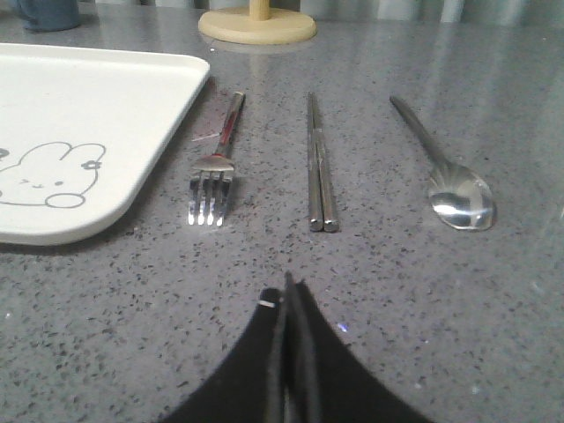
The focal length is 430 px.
> The fork @ (217, 167) — how much sideways and how much up or down to line up?
(1) left 3.9 cm, up 0.3 cm (2) right 3.9 cm, up 0.3 cm
1
> Could you work out how far sideways the hand must move to line up with the chopsticks @ (319, 167)?
(1) left 2.1 cm (2) right 2.1 cm
2
> how much do we shift the wrist sideways to center the fingers on the spoon @ (449, 173)
(1) right 10.2 cm (2) left 10.2 cm
1
> Tell me the along-axis distance from the gripper's tips to the spoon @ (449, 173).
(1) 162.4 cm (2) 16.4 cm (3) 35.2 cm (4) 75.6 cm
2
> Teleop check — nudging the hand 10 cm forward, would it still be short of the chopsticks @ (319, 167)?
(1) No (2) Yes
2
